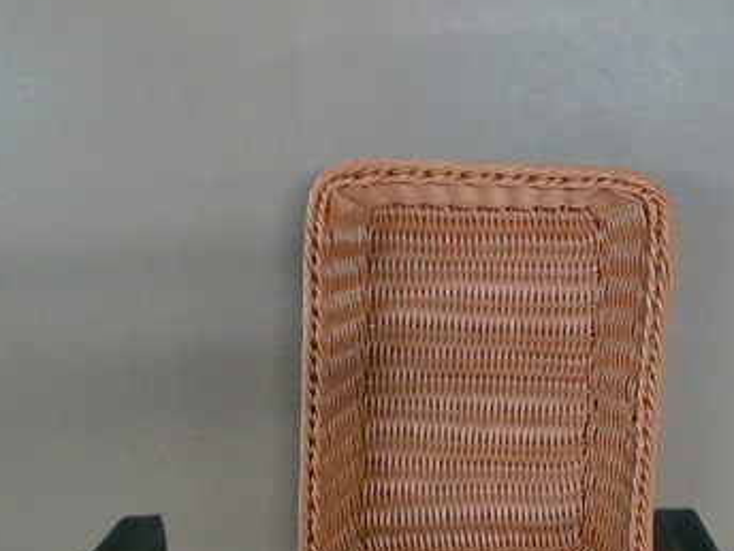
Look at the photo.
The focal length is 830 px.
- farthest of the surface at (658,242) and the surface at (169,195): The surface at (169,195).
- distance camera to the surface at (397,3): 22.9 in.
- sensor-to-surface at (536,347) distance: 24.0 in.
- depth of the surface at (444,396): 24.6 in.
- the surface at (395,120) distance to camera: 23.5 in.
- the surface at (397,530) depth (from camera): 25.6 in.
